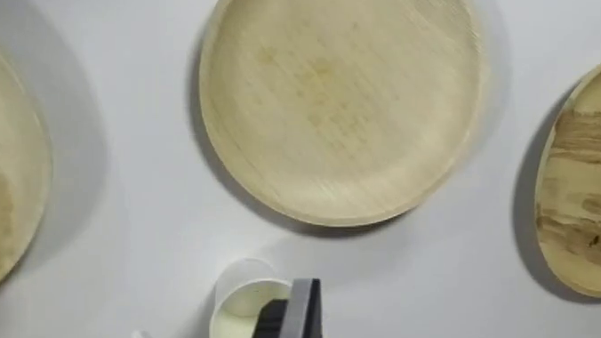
camera depth of the spot at pixel (110, 220)	19.9 inches
distance from camera to the spot at pixel (415, 270)	22.6 inches
pixel of the counter	(150, 210)
